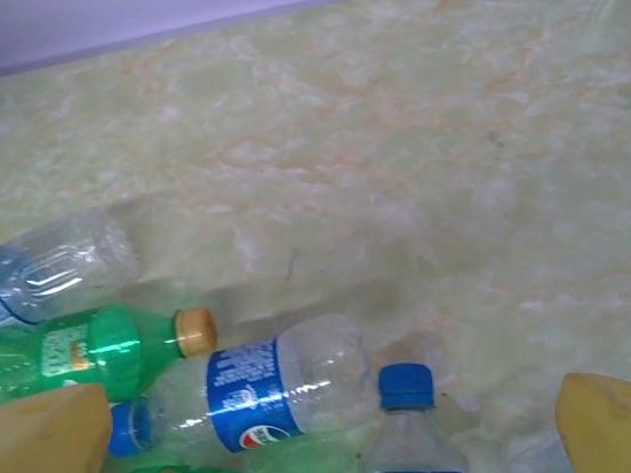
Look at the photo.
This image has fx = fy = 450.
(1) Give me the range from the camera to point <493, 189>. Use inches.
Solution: around 13.2 in
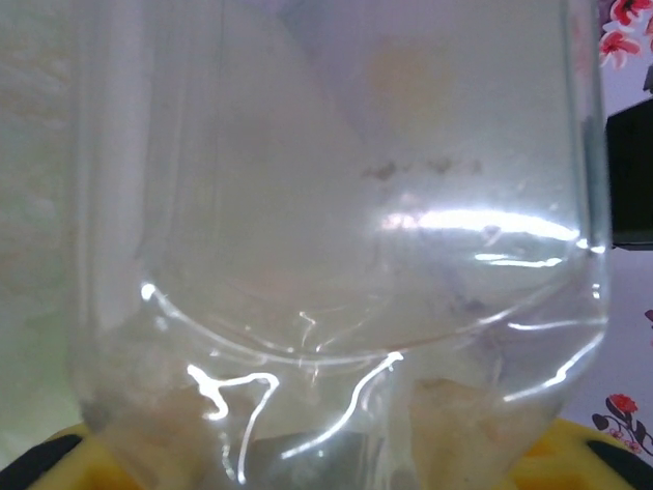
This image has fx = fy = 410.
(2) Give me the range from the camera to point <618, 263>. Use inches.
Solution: around 20.4 in
